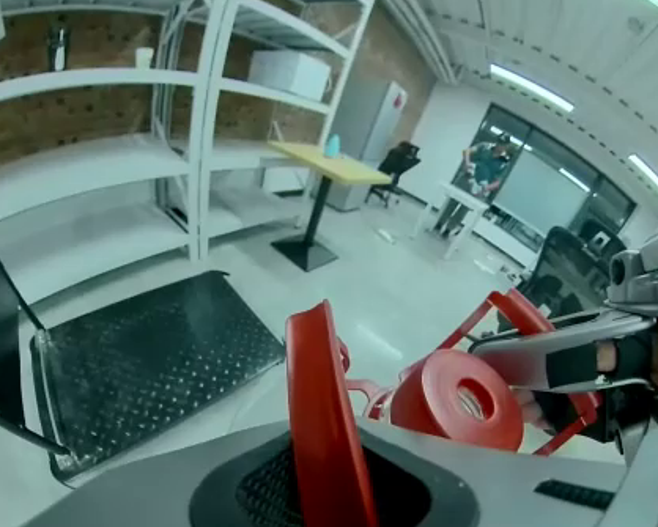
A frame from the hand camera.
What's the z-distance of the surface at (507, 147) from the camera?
roughly 2.62 metres
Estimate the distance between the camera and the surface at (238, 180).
roughly 2.06 metres
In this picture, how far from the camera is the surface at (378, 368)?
roughly 1.16 metres
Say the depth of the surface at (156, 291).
roughly 0.90 metres
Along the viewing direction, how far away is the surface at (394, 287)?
roughly 1.88 metres
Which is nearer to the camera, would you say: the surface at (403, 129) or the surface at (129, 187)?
the surface at (129, 187)
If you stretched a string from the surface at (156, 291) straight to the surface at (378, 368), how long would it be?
roughly 1.14 metres
